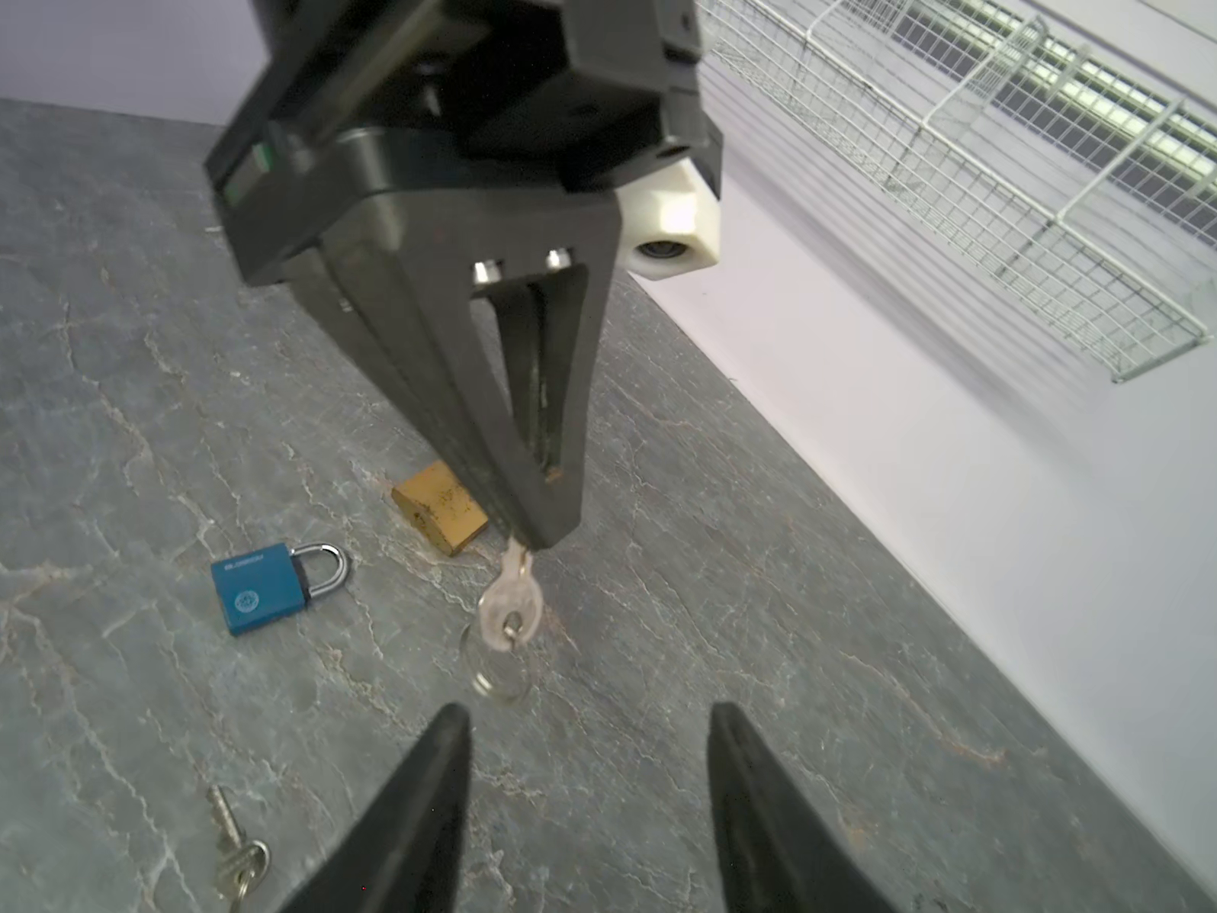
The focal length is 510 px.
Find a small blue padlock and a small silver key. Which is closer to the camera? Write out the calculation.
Small blue padlock: at (261, 589), depth ≈ 26.7 cm
Small silver key: at (241, 869), depth ≈ 21.3 cm
Comparison: 21.3 < 26.7
Answer: small silver key
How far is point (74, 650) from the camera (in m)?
0.232
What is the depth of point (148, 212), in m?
0.412
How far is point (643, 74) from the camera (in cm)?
8.8
